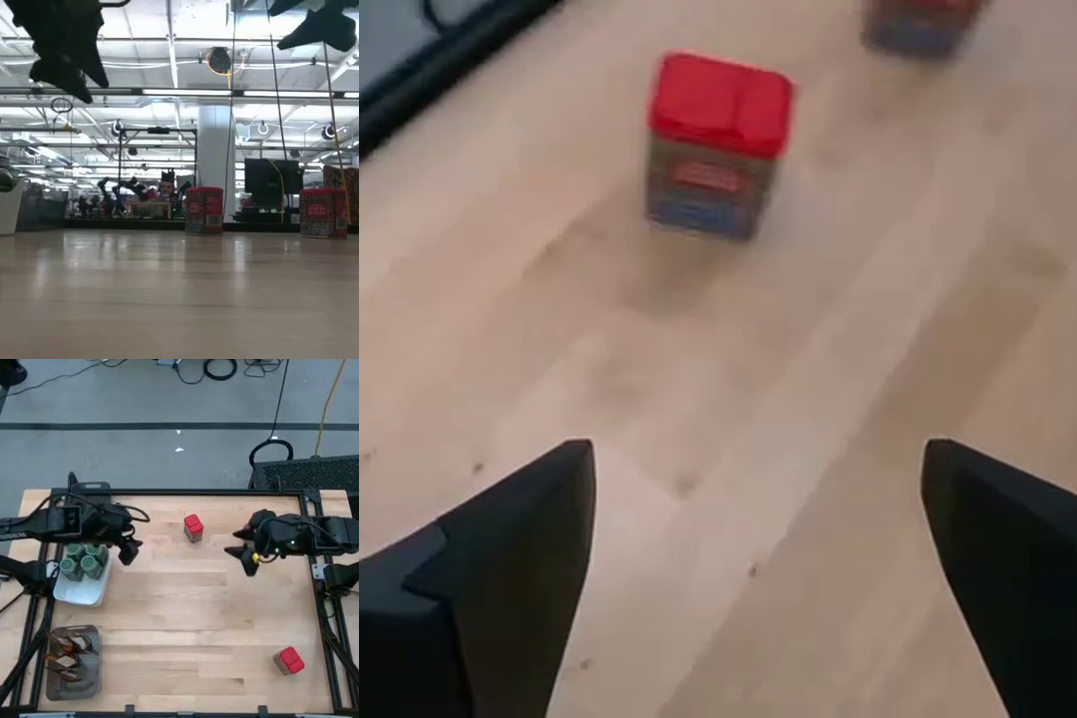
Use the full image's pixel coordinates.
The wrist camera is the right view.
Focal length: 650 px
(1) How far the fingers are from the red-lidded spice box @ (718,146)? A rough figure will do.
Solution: roughly 21 cm
